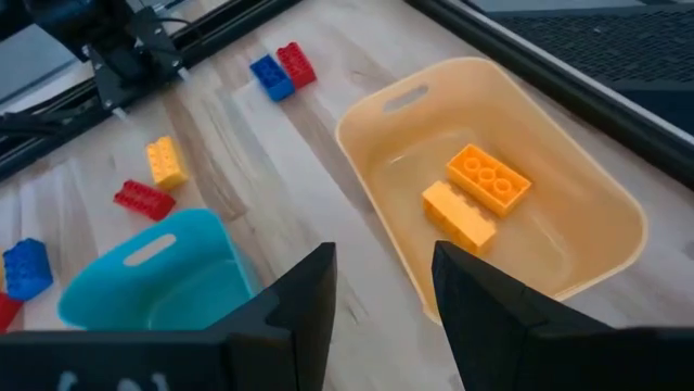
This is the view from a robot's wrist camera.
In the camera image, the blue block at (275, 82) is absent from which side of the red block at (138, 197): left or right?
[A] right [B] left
[B]
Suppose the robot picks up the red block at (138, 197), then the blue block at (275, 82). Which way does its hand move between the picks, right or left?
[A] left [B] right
[B]
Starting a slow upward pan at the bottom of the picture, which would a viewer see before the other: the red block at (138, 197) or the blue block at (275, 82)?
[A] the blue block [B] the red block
[B]
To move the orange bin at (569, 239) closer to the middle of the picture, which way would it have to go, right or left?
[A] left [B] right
[A]
